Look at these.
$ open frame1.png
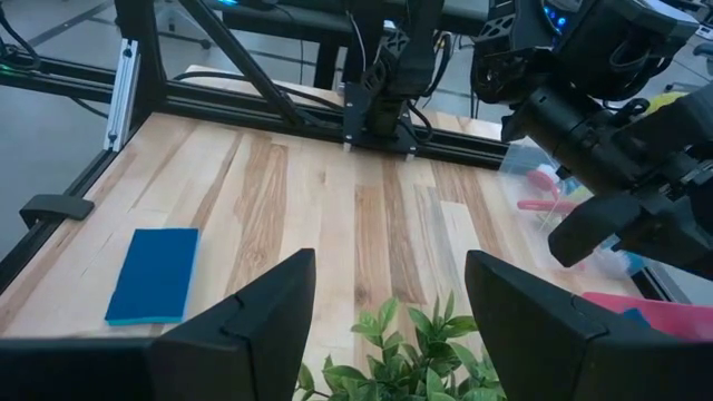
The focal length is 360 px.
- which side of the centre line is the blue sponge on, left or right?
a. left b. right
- a.
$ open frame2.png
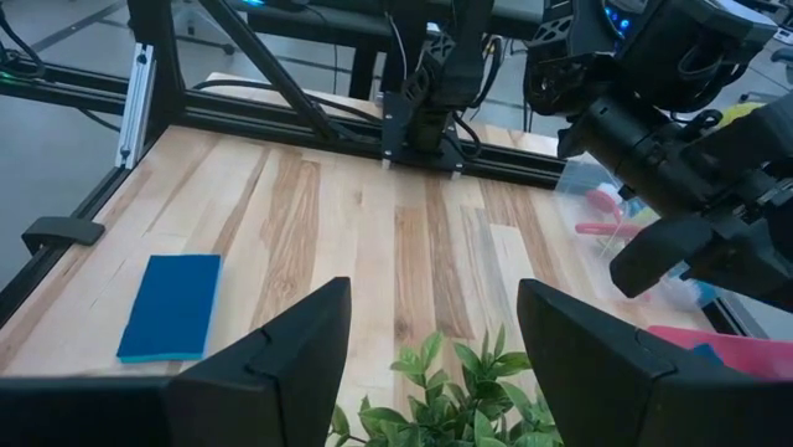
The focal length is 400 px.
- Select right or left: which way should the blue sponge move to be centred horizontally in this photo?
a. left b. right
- b.
